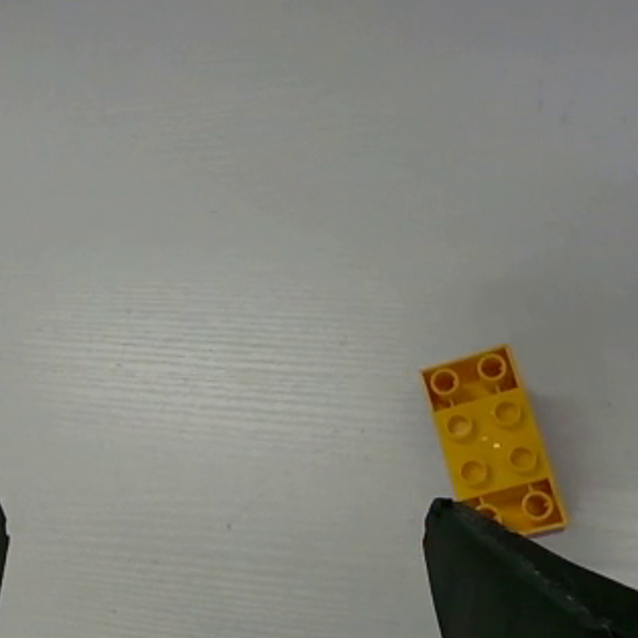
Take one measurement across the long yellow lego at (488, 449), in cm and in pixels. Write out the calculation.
Real span ≈ 3.0 cm
Edges: (448, 463), (538, 433)
Span in the image = √((538 - 448)² + (463 - 433)²) = 95 px
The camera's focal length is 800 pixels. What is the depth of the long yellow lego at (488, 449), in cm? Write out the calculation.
Distance from the camera = focal length × real span / span in the image = 800 × 3.0 / 95 = 25.3 cm
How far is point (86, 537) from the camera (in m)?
0.35
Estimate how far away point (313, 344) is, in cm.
33.3
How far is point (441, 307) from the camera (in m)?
0.32
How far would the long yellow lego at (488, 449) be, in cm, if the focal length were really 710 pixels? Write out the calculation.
Distance from the camera = focal length × real span / span in the image = 710 × 3.0 / 95 = 22.4 cm
